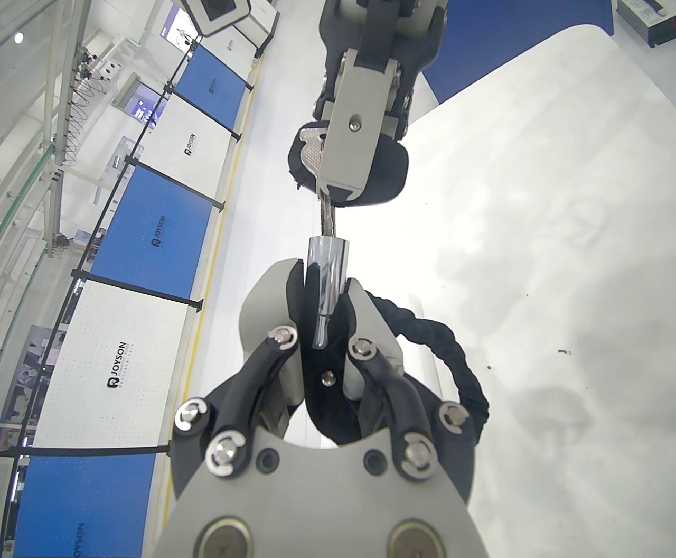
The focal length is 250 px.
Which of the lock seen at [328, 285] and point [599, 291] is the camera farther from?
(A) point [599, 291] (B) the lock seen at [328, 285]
A
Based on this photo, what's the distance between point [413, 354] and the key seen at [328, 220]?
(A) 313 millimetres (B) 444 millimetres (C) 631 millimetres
A
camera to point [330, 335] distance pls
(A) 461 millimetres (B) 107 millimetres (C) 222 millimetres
B
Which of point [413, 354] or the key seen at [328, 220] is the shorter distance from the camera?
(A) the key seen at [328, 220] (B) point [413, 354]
A
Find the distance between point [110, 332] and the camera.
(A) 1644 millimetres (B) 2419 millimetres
B
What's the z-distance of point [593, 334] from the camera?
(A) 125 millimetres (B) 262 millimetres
B
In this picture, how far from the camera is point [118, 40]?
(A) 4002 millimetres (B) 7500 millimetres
A
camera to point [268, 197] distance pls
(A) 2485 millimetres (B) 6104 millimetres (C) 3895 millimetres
A
